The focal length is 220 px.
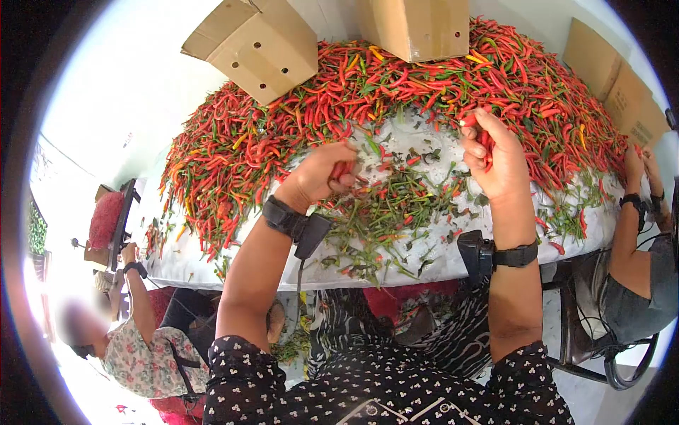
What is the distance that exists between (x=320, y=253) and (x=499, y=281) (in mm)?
275

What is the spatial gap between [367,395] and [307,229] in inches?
9.26

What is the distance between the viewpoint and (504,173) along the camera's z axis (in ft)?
0.61

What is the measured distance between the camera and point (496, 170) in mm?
196

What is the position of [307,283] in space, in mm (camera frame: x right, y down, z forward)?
(-82, 93, 329)

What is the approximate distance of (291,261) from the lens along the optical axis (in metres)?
0.35

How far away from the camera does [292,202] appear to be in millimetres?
283

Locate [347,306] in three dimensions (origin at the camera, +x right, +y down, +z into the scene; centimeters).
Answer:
(-2.7, 20.4, 51.8)

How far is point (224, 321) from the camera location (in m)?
0.22

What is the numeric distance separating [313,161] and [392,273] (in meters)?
0.20

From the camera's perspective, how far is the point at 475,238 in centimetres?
23.8

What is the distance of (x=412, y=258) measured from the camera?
32.3cm

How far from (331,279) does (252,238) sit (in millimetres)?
137

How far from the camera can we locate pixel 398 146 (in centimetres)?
39.4

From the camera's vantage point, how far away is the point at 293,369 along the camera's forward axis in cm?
94.1

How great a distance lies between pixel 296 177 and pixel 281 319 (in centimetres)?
99.4

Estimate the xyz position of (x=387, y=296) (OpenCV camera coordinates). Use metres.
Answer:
(0.119, 0.299, 0.878)

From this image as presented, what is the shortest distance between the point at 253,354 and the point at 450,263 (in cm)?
29.2
